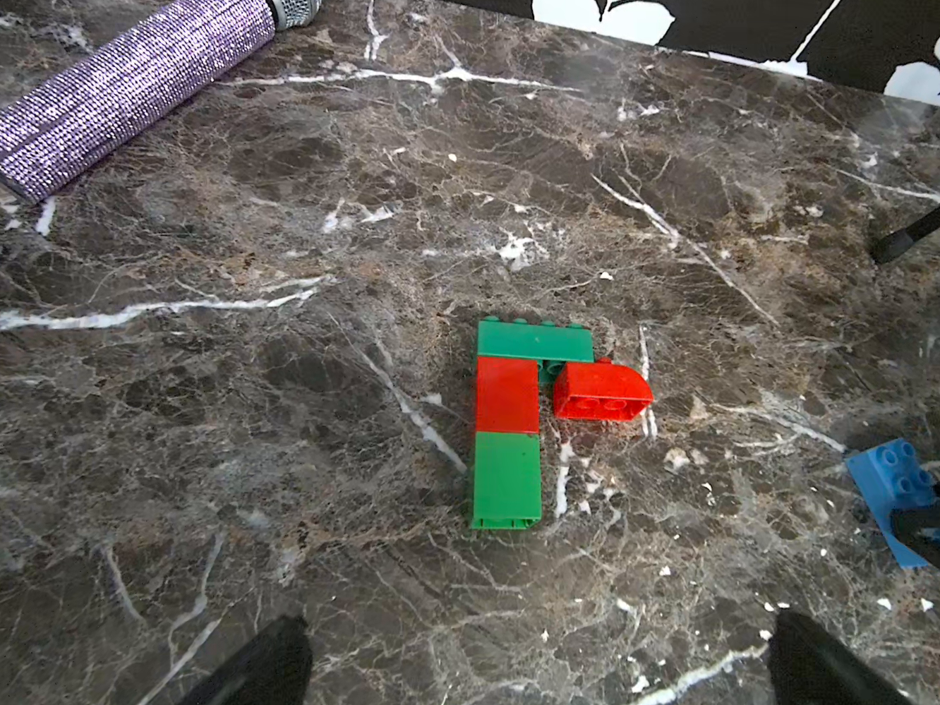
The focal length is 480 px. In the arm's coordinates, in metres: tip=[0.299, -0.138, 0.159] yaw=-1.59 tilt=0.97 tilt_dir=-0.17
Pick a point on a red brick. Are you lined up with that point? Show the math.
Red brick: pixel (506, 395)
Going straight down, the gripper lands at: (465, 633)
Gap right in the image ≈ 0.010 m
Gap up in the image ≈ 0.099 m
Image right, in the arm's axes = (cos(yaw), sin(yaw)) = (cos(-1.59), sin(-1.59)) = (-0.019, -1.000)
Image up, in the arm's axes = (-sin(yaw), cos(yaw)) = (1.000, -0.019)
Move = gap right × image right + gap up × image up = 0.010 × (-0.019, -1.000) + 0.099 × (1.000, -0.019) = (0.099, -0.012) m
Goal = tip + move = (0.299, -0.138) + (0.099, -0.012) = (0.398, -0.150) m
Length of the move = √(0.099² + (-0.012)²) = 0.100 m
Lined up (within 0.02 m)? 0.100 ≥ 0.02, so no
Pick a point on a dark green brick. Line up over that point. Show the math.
Dark green brick: pixel (532, 342)
Going straight down, the gripper lands at: (465, 633)
Gap right in the image ≈ 0.024 m
Gap up in the image ≈ 0.129 m
Image right, in the arm's axes = (cos(yaw), sin(yaw)) = (cos(-1.59), sin(-1.59)) = (-0.019, -1.000)
Image up, in the arm's axes = (-sin(yaw), cos(yaw)) = (1.000, -0.019)
Move = gap right × image right + gap up × image up = 0.024 × (-0.019, -1.000) + 0.129 × (1.000, -0.019) = (0.129, -0.026) m
Goal = tip + move = (0.299, -0.138) + (0.129, -0.026) = (0.428, -0.164) m
Length of the move = √(0.129² + (-0.026)²) = 0.132 m
Lined up to begin with (within 0.02 m)? 0.132 ≥ 0.02, so no
